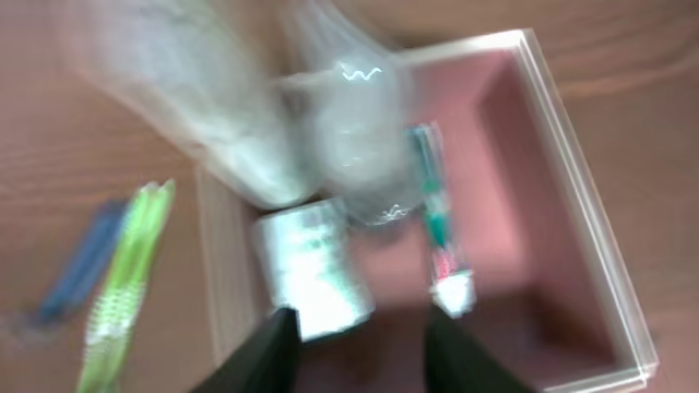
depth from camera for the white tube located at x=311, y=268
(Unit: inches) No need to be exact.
Roughly 9 in.
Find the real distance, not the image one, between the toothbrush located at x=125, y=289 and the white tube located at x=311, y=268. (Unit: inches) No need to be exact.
roughly 6 in
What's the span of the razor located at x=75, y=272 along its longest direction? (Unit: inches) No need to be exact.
close to 4 in
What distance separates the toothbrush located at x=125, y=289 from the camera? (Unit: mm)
Its depth is about 280 mm.
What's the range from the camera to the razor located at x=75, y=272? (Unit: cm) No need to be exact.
Depth: 29 cm.
